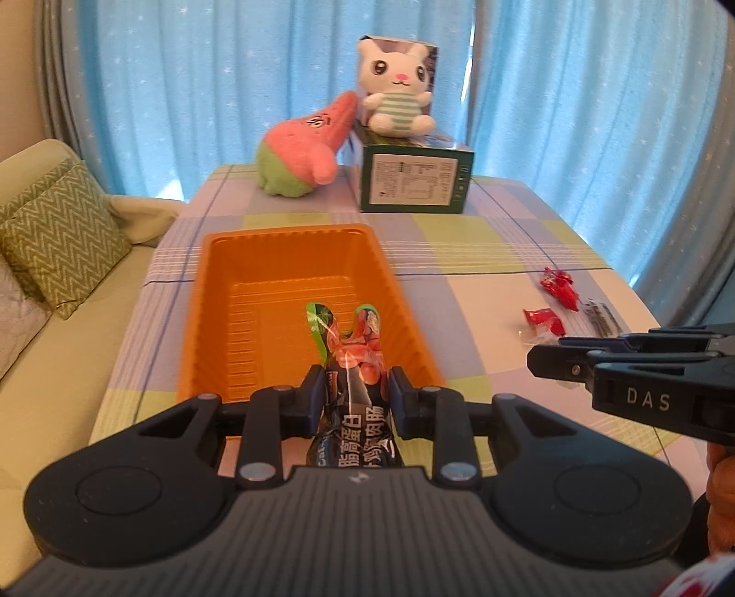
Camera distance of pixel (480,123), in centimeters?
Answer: ~77 centimeters.
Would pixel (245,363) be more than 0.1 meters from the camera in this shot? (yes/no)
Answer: Yes.
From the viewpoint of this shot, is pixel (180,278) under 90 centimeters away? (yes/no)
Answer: Yes.
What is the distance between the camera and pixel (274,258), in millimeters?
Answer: ~430 millimeters.
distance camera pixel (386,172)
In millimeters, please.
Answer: ~561 millimeters.
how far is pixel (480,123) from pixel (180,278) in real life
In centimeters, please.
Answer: ~78 centimeters.
